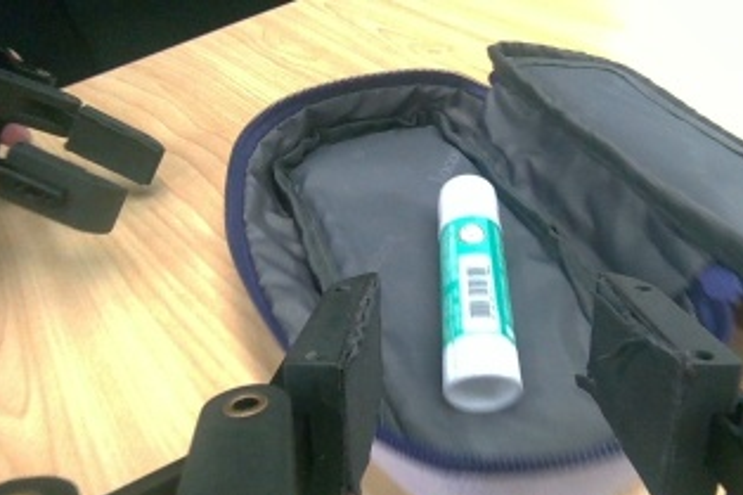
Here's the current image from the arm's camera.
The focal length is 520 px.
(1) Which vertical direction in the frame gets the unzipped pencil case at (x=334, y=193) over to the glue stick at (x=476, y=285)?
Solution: down
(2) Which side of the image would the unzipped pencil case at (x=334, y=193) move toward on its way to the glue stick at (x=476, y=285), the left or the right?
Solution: right
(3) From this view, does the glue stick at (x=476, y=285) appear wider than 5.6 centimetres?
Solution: no
